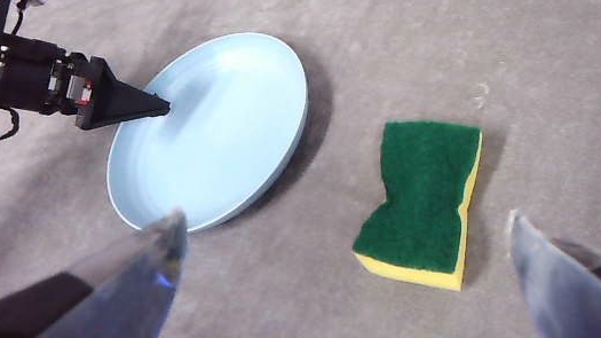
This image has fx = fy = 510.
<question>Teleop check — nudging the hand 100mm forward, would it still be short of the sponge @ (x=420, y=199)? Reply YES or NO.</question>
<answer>YES.</answer>
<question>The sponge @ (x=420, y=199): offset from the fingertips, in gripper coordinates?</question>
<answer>Right: 44mm, down: 87mm, forward: 168mm.</answer>
